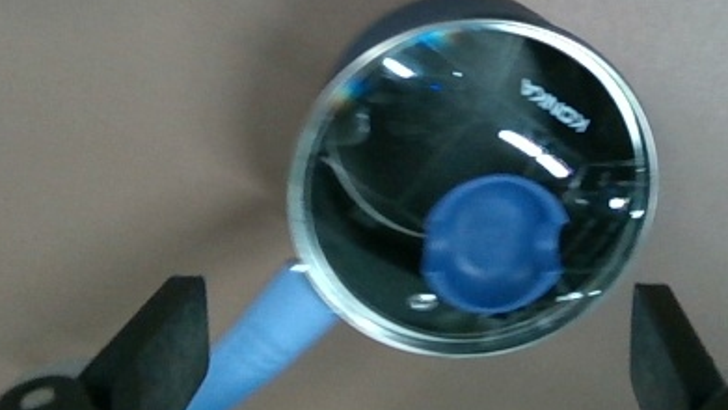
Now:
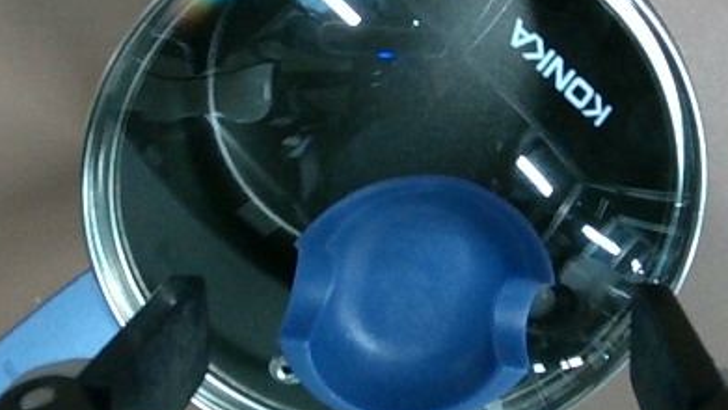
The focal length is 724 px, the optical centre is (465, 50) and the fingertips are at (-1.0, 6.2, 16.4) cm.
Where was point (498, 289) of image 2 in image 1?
[536, 230]
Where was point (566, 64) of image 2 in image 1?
[558, 99]
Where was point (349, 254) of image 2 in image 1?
[455, 224]
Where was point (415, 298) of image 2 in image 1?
[493, 242]
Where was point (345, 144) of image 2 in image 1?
[427, 164]
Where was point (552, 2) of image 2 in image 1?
[544, 66]
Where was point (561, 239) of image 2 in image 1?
[573, 201]
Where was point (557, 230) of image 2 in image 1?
[570, 196]
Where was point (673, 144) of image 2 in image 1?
[628, 136]
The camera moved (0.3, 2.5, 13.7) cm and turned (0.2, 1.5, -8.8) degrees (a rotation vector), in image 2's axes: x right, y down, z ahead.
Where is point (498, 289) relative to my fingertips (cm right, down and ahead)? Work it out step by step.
Match in image 1: (536, 230)
Lens distortion: small
Corrected for the turn = (536, 230) rotated by (-0.2, -1.5, 8.8) degrees = (489, 240)
Parallax in y = 240 - 289 = -49 px
Pixels from centre = 240 - 50 = 190 px
Depth = (focal length · move down - pixels from centre · move ahead) / parallax = (724 · 2.5 - 190 · 13.7) / (-49) = (1810 - 2603) / (-49) = -793 / (-49) = 16.2 cm
Right of the camera = (x - centre x) · depth / focal length = (498 - 465) · 16.2 / 724 = 0.7 cm
Down from the camera = (y - centre y) · depth / focal length = (289 - 50) · 16.2 / 724 = 5.3 cm
From the fingertips = (right, down, depth) - fingertips = (0.7, 5.3, 16.2) - (-1.0, 6.2, 16.4) = (1.7, -0.9, -0.2) cm
Is that point where the fingertips would close? yes
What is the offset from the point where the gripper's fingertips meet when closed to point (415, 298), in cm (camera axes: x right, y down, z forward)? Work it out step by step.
Match in image 1: (493, 242)
Lens distortion: small
Corrected for the turn = (493, 242) rotated by (-0.2, -1.5, 8.8) degrees = (444, 245)
Parallax in y = 245 - 298 = -53 px
Pixels from centre = 245 - 50 = 195 px
Depth = (focal length · move down - pixels from centre · move ahead) / parallax = (724 · 2.5 - 195 · 13.7) / (-53) = (1810 - 2671.5) / (-53) = -861.5 / (-53) = 16.3 cm
Right of the camera = (x - centre x) · depth / focal length = (415 - 465) · 16.3 / 724 = -1.1 cm
Down from the camera = (y - centre y) · depth / focal length = (298 - 50) · 16.3 / 724 = 5.6 cm
From the fingertips = (right, down, depth) - fingertips = (-1.1, 5.6, 16.3) - (-1.0, 6.2, 16.4) = (-0.1, -0.6, -0.1) cm
Is that point where the fingertips would close? yes
